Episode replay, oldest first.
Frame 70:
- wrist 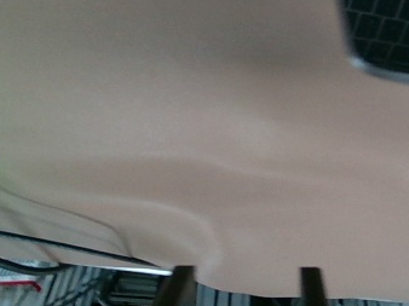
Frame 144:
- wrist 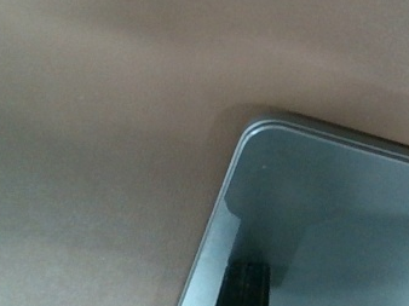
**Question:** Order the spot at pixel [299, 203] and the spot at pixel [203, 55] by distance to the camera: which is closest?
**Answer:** spot at pixel [203, 55]

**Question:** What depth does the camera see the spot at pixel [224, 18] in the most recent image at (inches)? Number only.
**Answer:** 5

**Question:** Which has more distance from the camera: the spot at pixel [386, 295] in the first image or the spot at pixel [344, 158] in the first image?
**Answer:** spot at pixel [386, 295] in the first image

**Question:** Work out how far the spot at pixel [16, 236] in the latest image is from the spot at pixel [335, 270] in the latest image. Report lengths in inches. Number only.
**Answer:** 4

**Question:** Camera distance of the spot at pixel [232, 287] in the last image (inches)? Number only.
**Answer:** 6

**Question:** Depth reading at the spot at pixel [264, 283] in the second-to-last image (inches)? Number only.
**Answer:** 26

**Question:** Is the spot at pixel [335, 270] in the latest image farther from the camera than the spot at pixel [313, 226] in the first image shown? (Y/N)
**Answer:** N

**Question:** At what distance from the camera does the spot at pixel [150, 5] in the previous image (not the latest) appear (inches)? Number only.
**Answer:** 14

